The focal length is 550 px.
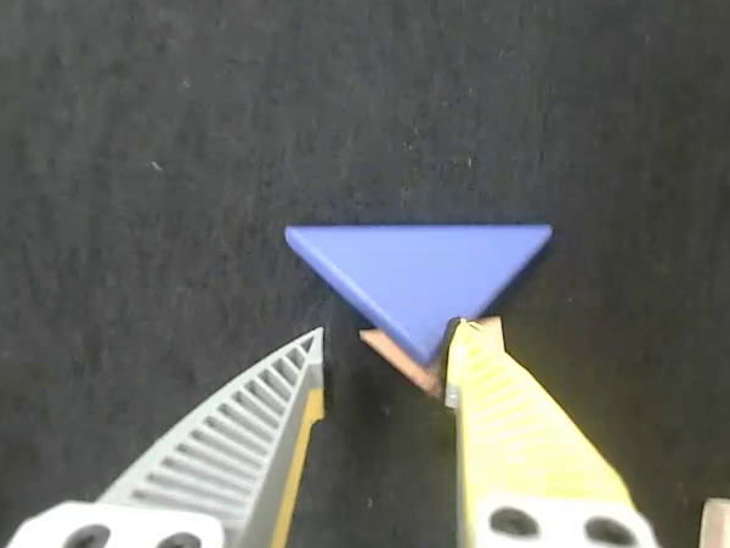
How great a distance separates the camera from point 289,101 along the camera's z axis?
0.465 feet

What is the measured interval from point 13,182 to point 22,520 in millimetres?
85

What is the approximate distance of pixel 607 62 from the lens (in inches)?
5.63

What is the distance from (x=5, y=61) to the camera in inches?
5.56

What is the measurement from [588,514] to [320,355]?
5.9 cm

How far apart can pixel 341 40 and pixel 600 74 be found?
67 millimetres

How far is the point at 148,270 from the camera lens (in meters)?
0.140

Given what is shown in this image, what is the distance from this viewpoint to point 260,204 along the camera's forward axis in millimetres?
141

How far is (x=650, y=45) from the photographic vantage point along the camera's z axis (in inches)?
5.64

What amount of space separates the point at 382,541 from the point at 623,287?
3.45 inches

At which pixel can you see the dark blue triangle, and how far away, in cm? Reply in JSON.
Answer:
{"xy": [419, 270], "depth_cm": 13.3}

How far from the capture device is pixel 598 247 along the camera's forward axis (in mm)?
142

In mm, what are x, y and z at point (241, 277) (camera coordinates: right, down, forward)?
(-32, 1, 140)

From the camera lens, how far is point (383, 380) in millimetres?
140

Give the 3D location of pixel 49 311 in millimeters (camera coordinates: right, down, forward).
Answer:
(-80, 10, 140)
